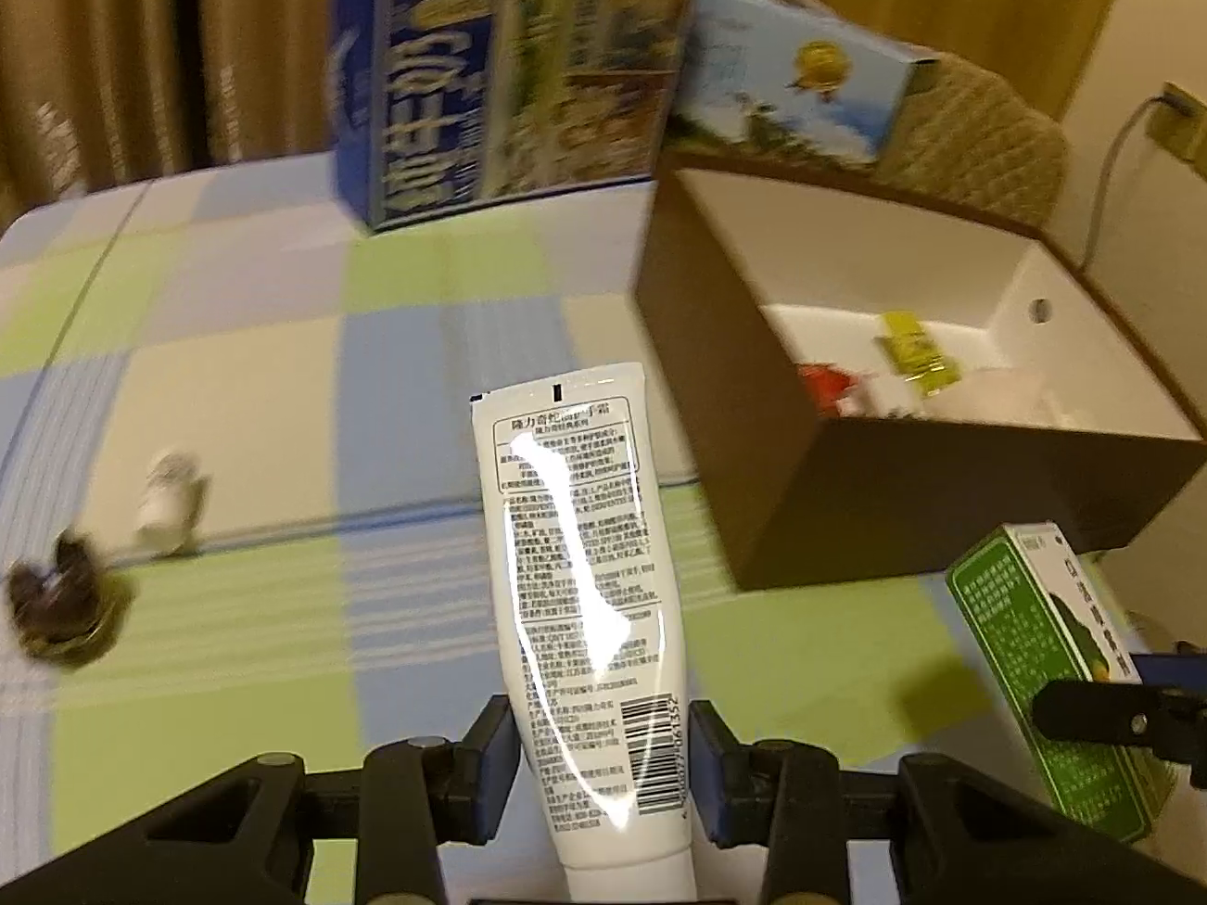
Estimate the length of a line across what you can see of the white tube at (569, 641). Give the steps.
Real span ≈ 4.0 cm
Edges: (500, 650), (683, 627)
Apparent span = √((683 - 500)² + (650 - 627)²) = 184 px
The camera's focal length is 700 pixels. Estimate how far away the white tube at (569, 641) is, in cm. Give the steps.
Depth = focal length × real span / apparent span = 700 × 4.0 / 184 = 15.2 cm
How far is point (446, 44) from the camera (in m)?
0.375
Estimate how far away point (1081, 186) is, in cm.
69.9
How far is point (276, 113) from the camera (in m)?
1.157
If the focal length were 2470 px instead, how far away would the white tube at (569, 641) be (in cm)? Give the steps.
Depth = focal length × real span / apparent span = 2470 × 4.0 / 184 = 53.7 cm
